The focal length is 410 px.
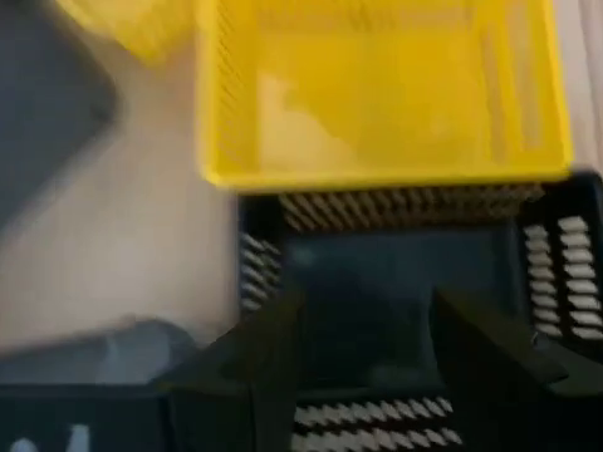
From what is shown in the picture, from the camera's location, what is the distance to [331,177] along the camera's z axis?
16.3 cm

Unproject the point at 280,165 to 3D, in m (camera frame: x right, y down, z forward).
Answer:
(-0.011, -0.033, 0.227)

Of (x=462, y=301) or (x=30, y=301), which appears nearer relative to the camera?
(x=462, y=301)

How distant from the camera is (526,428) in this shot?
0.203 feet

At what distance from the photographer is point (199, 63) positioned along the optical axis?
0.782 feet

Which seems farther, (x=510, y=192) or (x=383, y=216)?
(x=383, y=216)

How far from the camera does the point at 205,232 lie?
223 millimetres

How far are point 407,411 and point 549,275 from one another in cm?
9.7

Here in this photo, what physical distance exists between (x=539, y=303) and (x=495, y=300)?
0.021 meters

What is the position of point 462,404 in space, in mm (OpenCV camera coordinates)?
(35, 39, 85)

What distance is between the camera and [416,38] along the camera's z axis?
0.236 metres

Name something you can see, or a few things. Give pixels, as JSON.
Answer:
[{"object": "black basket", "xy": [425, 283]}]

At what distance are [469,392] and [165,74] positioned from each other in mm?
226

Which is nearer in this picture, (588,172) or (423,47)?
(588,172)

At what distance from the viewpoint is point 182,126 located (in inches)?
9.18

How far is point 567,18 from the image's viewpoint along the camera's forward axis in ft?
0.766

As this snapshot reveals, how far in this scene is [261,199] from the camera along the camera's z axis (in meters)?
0.175

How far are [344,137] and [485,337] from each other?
170 millimetres
